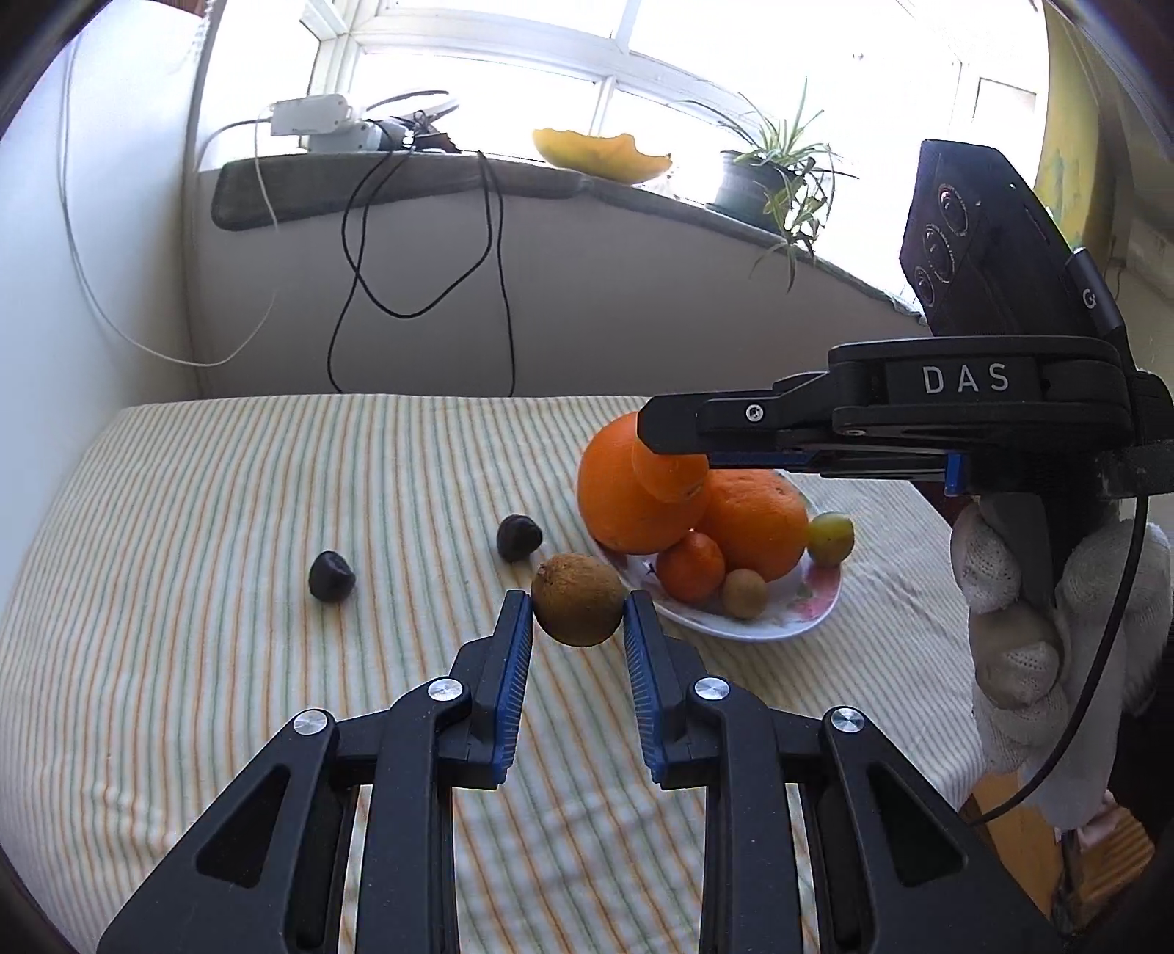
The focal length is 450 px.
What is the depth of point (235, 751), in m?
0.120
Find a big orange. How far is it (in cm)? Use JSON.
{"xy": [624, 492], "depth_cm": 19.5}
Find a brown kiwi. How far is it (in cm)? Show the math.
Location: (578, 599)
Edges: (566, 644), (587, 554)
Size in pixels = sqrt((587 - 566)^2 + (644 - 554)^2) = 92 px
Physical size ≈ 2.6 cm
Distance = focal length * physical size / size in pixels = 450 * 2.6 / 92 = 12.7 cm
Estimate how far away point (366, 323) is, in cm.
45.8
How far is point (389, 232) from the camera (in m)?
0.397
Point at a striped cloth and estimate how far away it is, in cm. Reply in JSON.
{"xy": [294, 478], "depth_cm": 24.5}
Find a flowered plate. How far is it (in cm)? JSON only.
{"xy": [797, 618], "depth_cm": 21.7}
